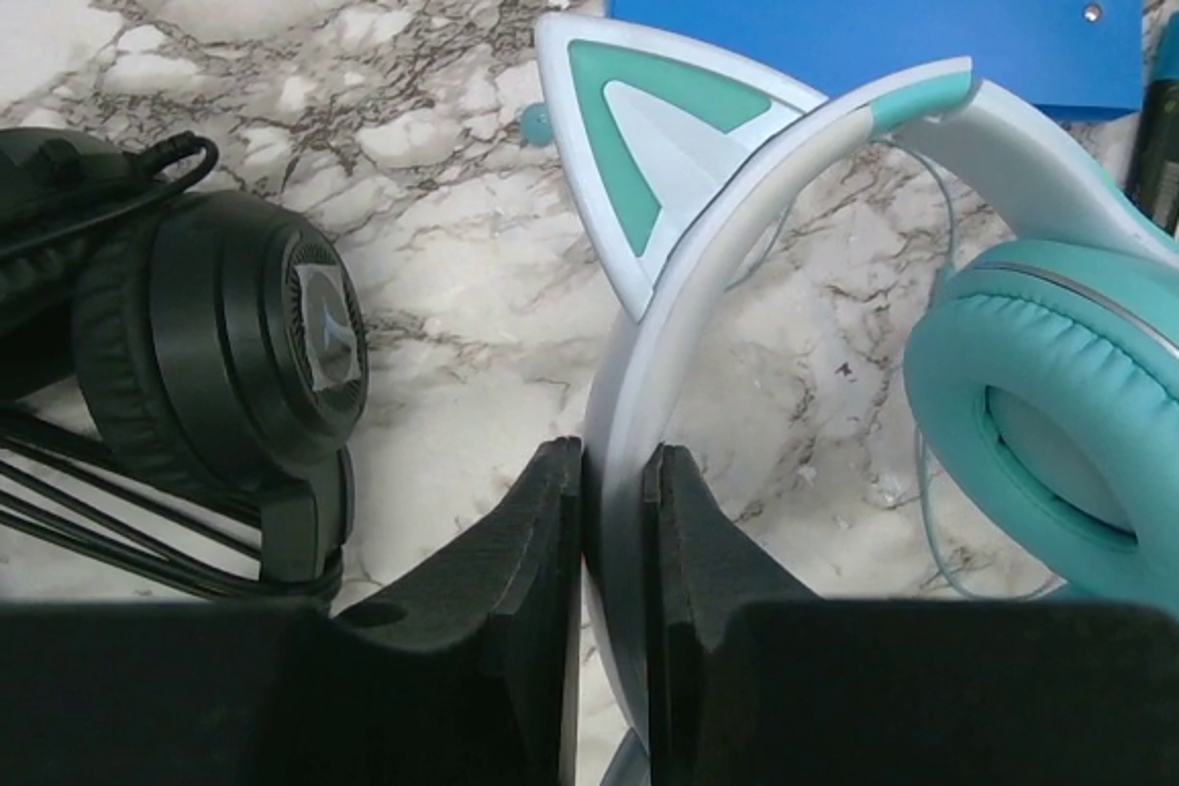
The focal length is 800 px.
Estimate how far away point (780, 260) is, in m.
0.340
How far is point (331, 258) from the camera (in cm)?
28.1
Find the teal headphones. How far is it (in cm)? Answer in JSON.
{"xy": [1106, 380], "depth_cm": 14.4}
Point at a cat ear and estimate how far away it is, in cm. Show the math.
Location: (657, 111)
Edges: (537, 45), (715, 196)
Size in the image = √((715 − 537)² + (196 − 45)²) = 233 px
Physical size ≈ 3.8 cm
Depth = focal length × physical size / size in the image = 800 × 3.8 / 233 = 13.0 cm
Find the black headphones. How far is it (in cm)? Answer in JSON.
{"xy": [198, 315], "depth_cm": 21.9}
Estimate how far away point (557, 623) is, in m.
0.097
